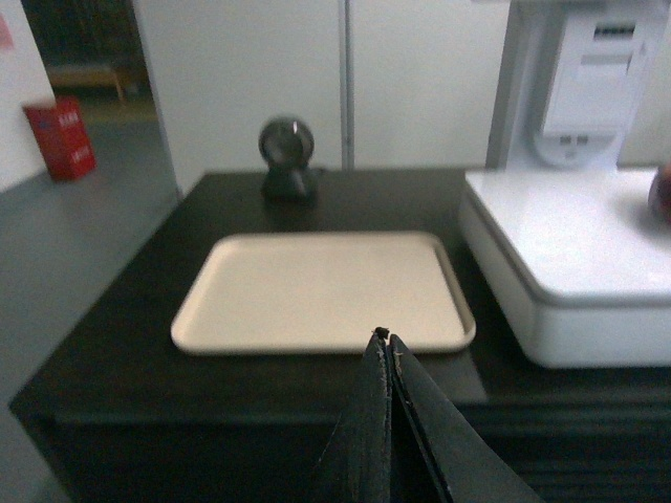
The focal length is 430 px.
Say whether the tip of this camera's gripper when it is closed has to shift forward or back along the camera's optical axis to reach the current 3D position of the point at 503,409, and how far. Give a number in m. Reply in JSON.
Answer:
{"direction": "forward", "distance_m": 0.249}

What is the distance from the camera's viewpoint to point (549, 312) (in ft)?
1.118

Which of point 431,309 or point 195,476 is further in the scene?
point 431,309

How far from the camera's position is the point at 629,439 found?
35.5 centimetres

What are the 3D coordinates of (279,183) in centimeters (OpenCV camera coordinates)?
(-11.4, -13.2, 71.9)

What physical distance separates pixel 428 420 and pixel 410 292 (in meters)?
0.416

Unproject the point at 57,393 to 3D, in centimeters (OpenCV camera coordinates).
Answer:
(-25.6, 11.8, 37.0)

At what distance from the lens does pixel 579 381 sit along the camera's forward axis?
36.4cm

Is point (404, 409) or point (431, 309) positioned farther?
point (431, 309)

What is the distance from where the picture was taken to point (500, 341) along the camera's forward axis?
0.410 m

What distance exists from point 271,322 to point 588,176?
44.9 centimetres

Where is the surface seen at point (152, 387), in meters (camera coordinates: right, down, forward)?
(-0.173, 0.113, 0.374)

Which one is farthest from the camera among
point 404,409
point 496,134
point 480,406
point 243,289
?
point 496,134

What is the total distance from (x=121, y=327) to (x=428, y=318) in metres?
0.324

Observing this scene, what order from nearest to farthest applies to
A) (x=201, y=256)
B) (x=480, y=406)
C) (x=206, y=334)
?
(x=480, y=406)
(x=206, y=334)
(x=201, y=256)

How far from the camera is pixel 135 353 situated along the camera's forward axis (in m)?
0.411

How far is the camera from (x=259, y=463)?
1.225 ft

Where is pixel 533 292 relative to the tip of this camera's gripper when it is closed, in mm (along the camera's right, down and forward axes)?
(149, 4, 255)

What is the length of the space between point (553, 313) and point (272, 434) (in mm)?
255

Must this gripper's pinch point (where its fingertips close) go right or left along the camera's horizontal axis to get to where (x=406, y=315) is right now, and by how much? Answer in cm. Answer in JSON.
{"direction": "right", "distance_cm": 5.5}

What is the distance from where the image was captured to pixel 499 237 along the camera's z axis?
16.91 inches

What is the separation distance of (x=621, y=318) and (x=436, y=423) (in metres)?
0.339

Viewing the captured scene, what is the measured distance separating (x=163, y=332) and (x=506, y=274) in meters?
0.352

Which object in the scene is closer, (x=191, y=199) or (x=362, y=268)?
(x=362, y=268)

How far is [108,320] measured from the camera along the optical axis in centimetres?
45.3

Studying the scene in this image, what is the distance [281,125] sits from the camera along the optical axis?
0.684 m

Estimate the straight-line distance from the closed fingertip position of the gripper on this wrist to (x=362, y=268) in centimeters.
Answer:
42.9
